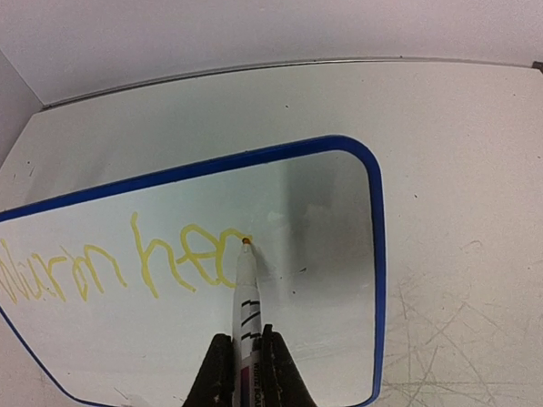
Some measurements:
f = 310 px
Prompt: Aligning with the marker. Lateral correction? Vertical correction?
Response: Left: 0.2 centimetres, then up: 0.9 centimetres.

Prompt: I'd like the distance from the camera to the marker.
Response: Approximately 8.8 centimetres.

